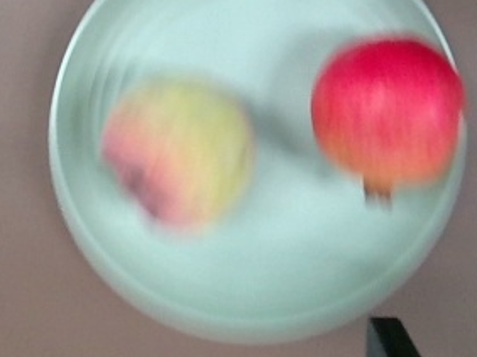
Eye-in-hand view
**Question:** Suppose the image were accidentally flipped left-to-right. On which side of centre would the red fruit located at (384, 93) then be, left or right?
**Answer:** Left

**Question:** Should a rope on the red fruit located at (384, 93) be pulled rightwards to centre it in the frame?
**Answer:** No

